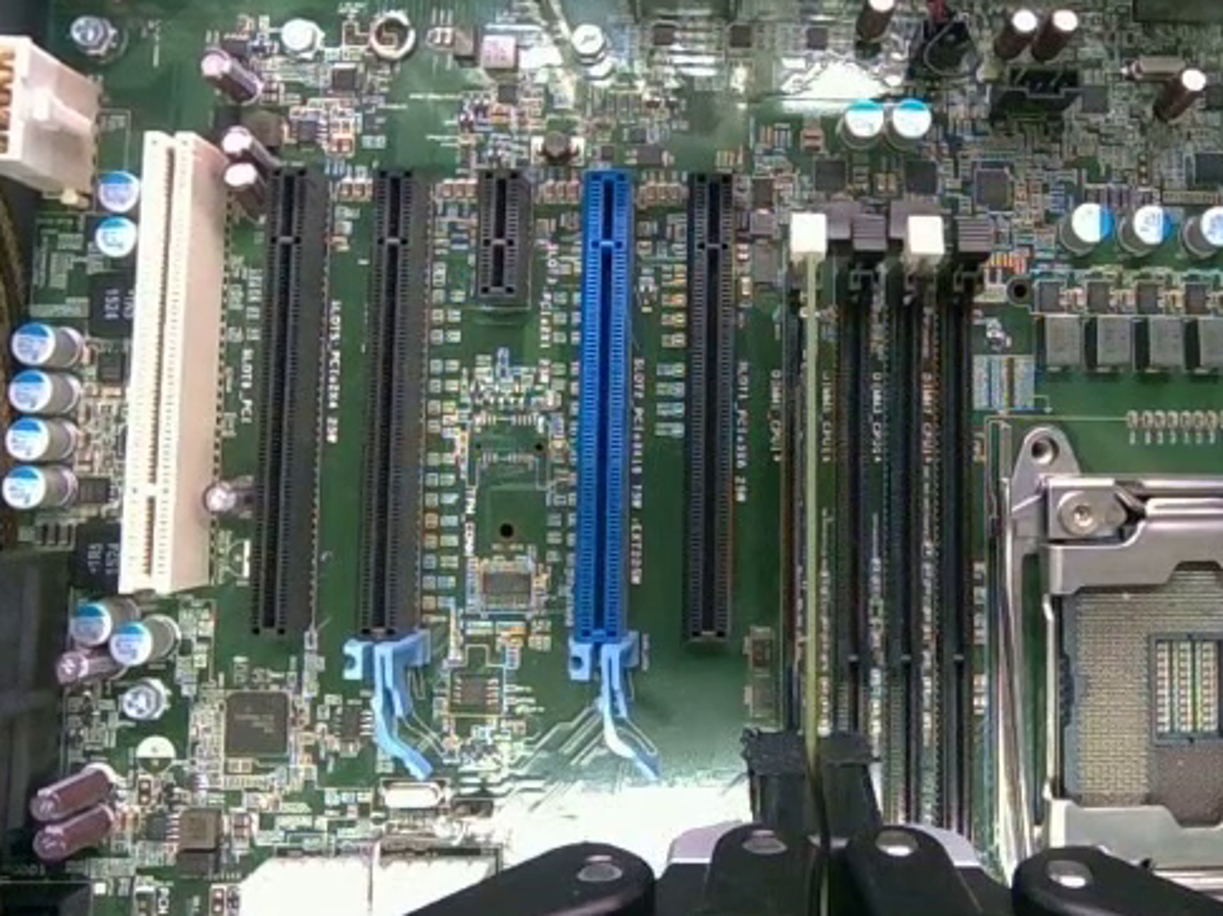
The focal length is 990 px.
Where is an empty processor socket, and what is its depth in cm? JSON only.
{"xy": [1194, 663], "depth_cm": 19.7}
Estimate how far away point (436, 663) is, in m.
0.195
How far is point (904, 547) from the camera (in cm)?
19.8
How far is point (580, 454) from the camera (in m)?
0.194
